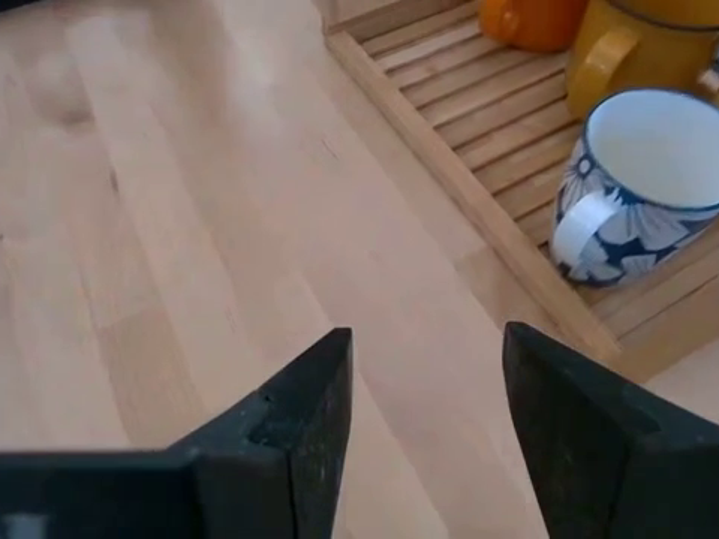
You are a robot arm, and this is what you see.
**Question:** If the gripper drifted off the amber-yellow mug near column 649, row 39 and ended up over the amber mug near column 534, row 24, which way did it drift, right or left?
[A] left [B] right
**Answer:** [A]

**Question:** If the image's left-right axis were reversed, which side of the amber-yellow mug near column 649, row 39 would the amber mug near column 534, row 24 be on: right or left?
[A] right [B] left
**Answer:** [A]

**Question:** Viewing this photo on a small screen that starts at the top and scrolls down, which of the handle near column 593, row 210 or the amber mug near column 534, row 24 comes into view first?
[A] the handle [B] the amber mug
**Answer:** [B]

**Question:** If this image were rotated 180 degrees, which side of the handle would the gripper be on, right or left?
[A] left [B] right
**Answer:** [B]

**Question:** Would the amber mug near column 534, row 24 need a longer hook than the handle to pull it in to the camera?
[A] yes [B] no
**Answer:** [A]

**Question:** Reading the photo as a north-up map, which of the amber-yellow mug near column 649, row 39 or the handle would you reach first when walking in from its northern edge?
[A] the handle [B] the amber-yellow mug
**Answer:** [B]

